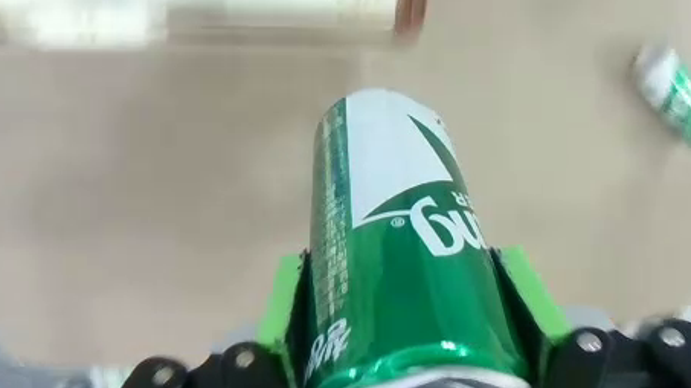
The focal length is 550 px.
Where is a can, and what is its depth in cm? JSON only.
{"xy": [417, 385], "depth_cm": 9.5}
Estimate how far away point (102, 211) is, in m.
0.49
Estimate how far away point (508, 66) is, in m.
0.55
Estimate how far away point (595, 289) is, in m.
0.64
